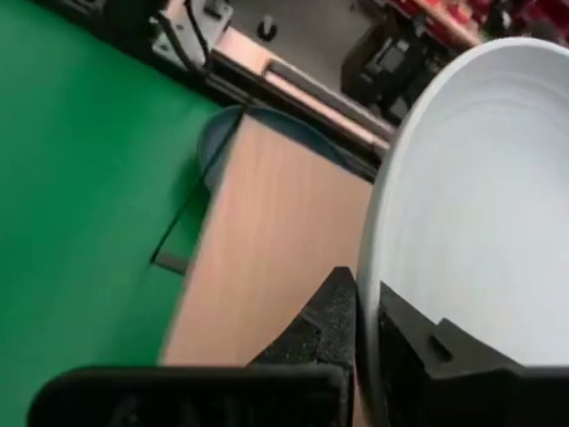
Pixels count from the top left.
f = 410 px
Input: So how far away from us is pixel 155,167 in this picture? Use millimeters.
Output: roughly 346 mm
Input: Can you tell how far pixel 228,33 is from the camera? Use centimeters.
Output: roughly 53.0 cm
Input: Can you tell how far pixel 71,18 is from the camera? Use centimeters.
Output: roughly 39.3 cm
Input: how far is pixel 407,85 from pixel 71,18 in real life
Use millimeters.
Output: roughly 2460 mm
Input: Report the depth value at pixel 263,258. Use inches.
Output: roughly 6.2 in
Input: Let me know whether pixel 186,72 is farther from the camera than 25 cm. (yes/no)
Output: yes
